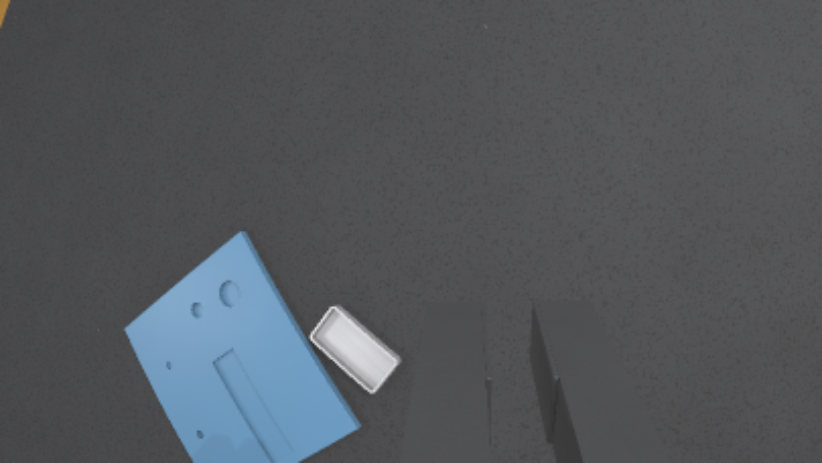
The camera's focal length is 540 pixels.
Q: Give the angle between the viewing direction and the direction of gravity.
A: approx. 16°
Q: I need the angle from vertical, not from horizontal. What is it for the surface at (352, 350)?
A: approx. 89°
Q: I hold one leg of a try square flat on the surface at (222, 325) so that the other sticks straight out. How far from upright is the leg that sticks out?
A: approx. 0°
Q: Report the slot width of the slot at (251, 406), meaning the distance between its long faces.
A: approx. 0.027 m
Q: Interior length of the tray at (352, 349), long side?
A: approx. 0.062 m
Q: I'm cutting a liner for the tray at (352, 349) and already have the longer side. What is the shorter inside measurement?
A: approx. 0.030 m
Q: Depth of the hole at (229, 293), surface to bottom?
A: approx. 0.005 m
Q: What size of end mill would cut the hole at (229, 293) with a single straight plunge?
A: approx. 0.022 m
